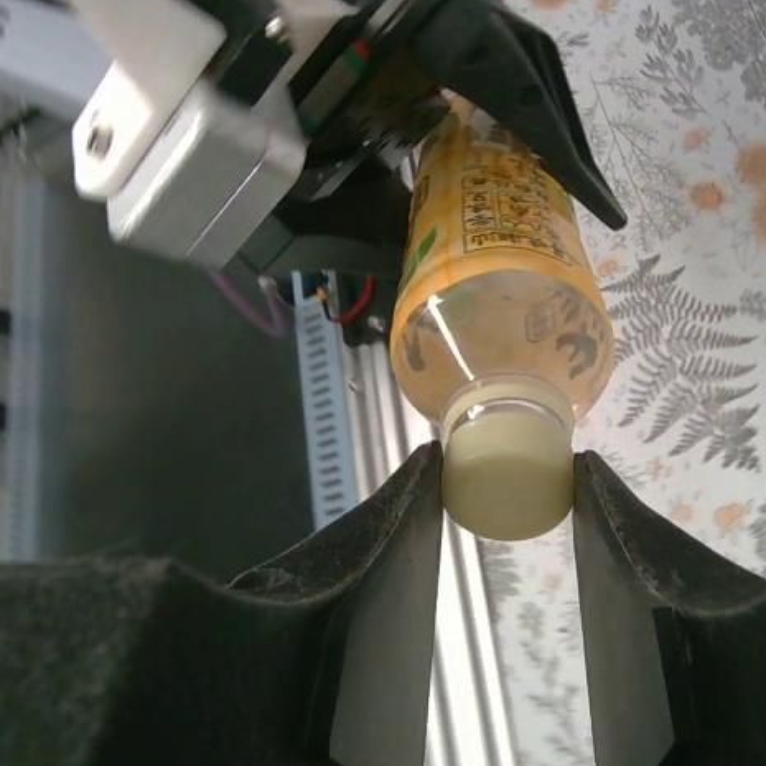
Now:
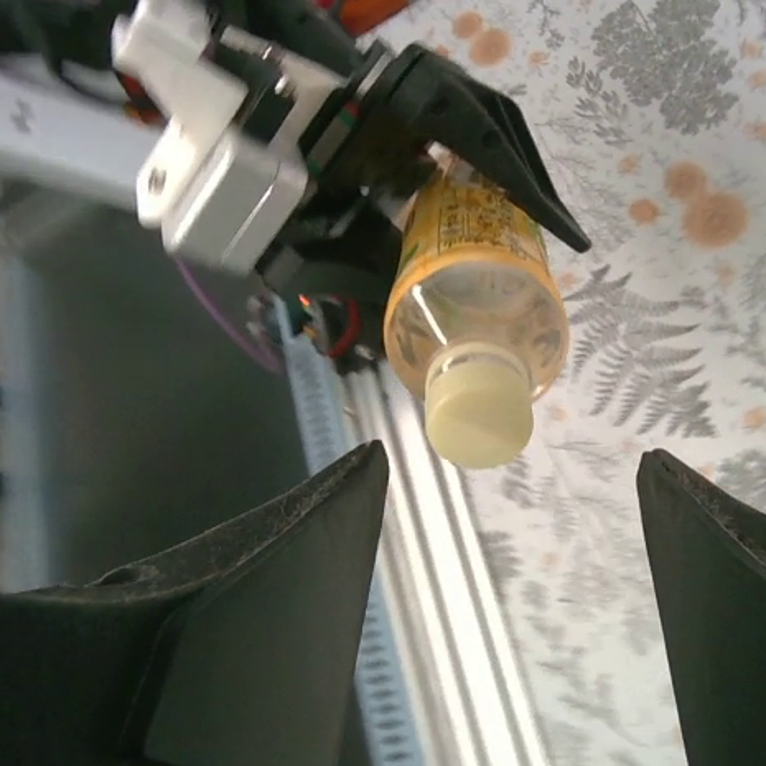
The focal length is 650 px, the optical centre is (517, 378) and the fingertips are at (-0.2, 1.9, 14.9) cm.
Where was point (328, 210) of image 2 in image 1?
[320, 164]
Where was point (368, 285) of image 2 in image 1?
[371, 260]
